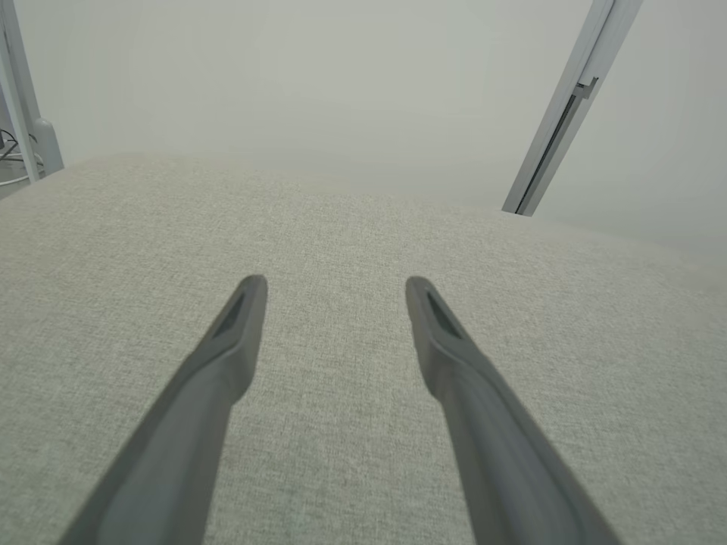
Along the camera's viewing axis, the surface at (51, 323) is 20 cm out.
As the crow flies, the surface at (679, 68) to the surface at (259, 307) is 79 cm.
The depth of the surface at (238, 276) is 25 cm.
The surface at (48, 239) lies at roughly 26 cm from the camera.
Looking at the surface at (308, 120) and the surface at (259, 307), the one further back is the surface at (308, 120).
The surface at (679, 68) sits 58 cm from the camera.
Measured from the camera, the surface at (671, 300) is 33 cm away.
